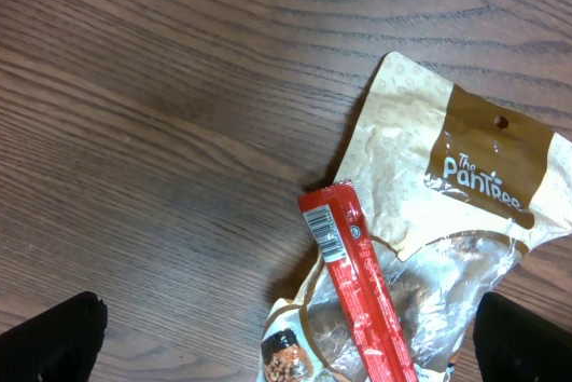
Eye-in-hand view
If a marble started at the beige snack pouch at pixel <474, 181> and rolled straight toward the right edge of the photo, would it cross the photo's centre line? Answer: No.
Camera's view: is rightward or leftward the way to push the red snack stick at pixel <331, 208> so it ends up touching the beige snack pouch at pixel <474, 181>? Answer: Rightward.
